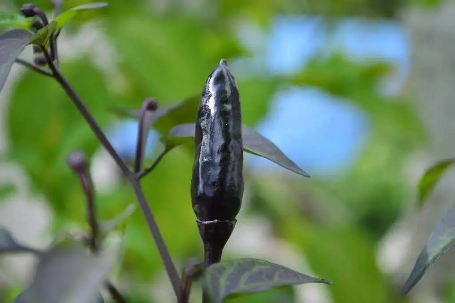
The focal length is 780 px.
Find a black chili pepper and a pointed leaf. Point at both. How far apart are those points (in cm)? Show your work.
Black chili pepper: at (218, 161), depth: about 15.8 cm
Pointed leaf: at (249, 145), depth: about 17.5 cm
Offset in the image plane: about 0.7 cm
Depth offset = 17.5 - 15.8 = 1.7 cm
Total distance = sqrt(offset in the image plane^2 + depth offset^2) = sqrt(0.7^2 + 1.7^2) = 1.8 cm
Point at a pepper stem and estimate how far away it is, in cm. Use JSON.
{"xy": [214, 238], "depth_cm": 16.2}
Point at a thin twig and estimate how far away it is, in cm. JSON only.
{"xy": [126, 173], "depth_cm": 18.0}
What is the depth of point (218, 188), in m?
0.159
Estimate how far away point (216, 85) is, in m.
0.159
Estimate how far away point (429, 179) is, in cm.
19.6
